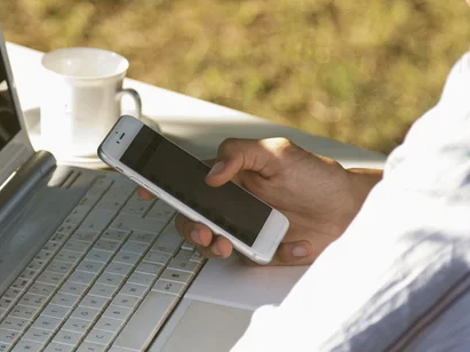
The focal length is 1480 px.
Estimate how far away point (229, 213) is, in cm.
109.7
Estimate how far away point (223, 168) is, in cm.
111.1
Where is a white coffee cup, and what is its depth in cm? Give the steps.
Position in the image: (81, 100)
Opposite edges: (63, 160), (97, 49)
Span in pixels = √((97 − 63)² + (160 − 49)²) = 116 px
Real span ≈ 9.9 cm
Depth = focal length × real span / span in pixels = 1480 × 9.9 / 116 = 126.3 cm
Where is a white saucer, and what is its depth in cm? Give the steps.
Position in the image: (74, 161)
Opposite edges: (29, 134), (159, 132)
Span in pixels = √((159 − 29)² + (134 − 132)²) = 130 px
Real span ≈ 11.5 cm
Depth = focal length × real span / span in pixels = 1480 × 11.5 / 130 = 130.9 cm
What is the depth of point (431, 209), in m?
0.706
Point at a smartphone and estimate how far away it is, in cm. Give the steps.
Position in the image: (192, 189)
Opposite edges: (108, 134), (277, 244)
Span in pixels = √((277 − 108)² + (244 − 134)²) = 202 px
Real span ≈ 15.0 cm
Depth = focal length × real span / span in pixels = 1480 × 15.0 / 202 = 109.9 cm
